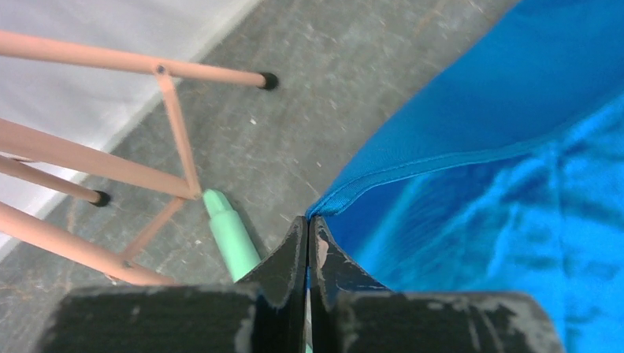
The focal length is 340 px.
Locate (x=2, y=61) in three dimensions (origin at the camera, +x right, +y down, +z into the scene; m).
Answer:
(-0.311, -0.115, 0.343)

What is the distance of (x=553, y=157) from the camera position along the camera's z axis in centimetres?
28.8

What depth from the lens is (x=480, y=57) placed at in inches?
12.32

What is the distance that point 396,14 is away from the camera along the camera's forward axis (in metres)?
0.367

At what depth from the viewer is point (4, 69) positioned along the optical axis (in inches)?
13.69

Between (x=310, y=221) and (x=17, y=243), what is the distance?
0.532m

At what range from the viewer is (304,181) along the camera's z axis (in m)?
0.356

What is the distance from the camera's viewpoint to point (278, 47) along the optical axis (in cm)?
40.5

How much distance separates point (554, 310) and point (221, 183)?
33.3cm

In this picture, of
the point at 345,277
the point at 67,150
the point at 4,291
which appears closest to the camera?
the point at 345,277

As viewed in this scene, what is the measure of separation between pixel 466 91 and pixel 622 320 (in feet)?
0.692

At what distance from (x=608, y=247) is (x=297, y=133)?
0.290 metres

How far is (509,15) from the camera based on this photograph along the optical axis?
323 mm

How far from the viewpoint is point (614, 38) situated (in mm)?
289

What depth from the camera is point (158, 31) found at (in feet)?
1.350

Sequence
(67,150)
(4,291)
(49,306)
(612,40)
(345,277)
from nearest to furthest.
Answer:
(345,277) < (67,150) < (612,40) < (49,306) < (4,291)

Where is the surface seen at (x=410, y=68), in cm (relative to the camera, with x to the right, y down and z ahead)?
(10.1, -11.0, 34.8)

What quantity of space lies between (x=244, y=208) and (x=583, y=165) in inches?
12.43

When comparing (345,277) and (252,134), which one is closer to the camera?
(345,277)

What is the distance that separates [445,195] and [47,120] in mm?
457

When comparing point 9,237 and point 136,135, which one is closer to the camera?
point 136,135

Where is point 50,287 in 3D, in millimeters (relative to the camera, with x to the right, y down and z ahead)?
(-335, 143, 431)
